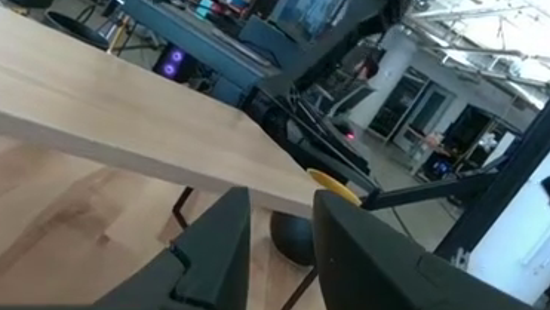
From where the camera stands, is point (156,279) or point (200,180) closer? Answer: point (156,279)
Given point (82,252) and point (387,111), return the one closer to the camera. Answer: point (82,252)
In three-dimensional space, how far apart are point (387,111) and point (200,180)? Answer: approx. 4.057 m
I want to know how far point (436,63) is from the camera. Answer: approx. 4.207 m
